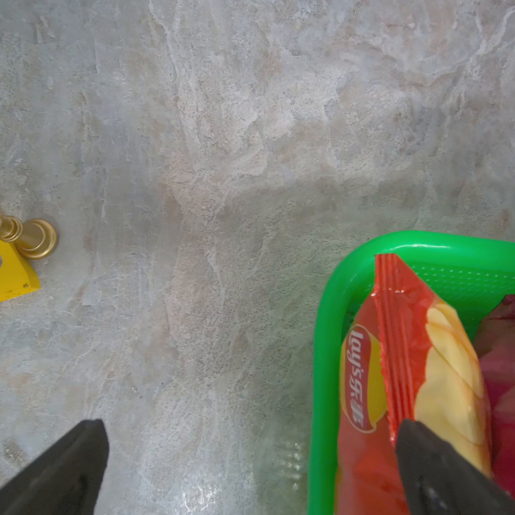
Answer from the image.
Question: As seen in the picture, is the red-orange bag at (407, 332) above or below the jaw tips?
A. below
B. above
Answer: B.

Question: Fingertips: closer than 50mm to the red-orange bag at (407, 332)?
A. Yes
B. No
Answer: B.

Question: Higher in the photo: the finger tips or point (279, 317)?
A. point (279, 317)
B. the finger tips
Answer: A.

